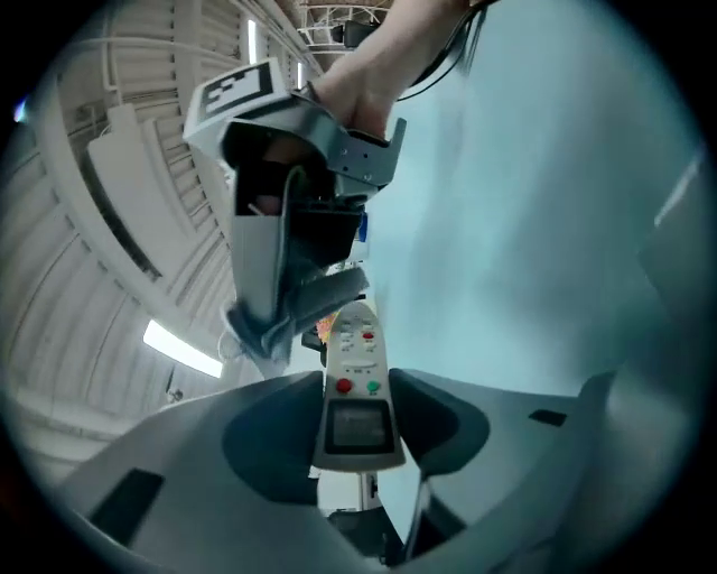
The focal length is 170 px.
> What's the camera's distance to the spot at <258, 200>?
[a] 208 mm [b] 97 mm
b
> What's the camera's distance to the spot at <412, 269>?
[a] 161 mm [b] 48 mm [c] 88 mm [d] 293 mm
d
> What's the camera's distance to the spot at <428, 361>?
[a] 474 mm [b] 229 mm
b
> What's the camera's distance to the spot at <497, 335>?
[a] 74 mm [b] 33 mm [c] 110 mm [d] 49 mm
c
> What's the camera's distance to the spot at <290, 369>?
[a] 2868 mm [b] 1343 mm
a
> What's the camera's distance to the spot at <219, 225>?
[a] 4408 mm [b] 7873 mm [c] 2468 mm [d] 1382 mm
c
